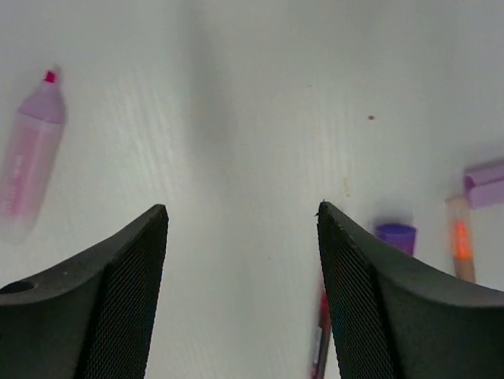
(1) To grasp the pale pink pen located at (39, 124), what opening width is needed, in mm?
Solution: 25 millimeters.
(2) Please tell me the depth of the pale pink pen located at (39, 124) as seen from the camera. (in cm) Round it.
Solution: 22 centimeters.
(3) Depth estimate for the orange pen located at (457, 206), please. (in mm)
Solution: 257 millimeters.
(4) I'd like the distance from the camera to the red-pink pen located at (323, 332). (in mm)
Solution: 273 millimeters.
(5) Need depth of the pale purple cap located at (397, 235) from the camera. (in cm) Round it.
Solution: 24 centimeters.
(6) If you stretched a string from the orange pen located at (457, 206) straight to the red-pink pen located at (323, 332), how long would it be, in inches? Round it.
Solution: 5 inches.
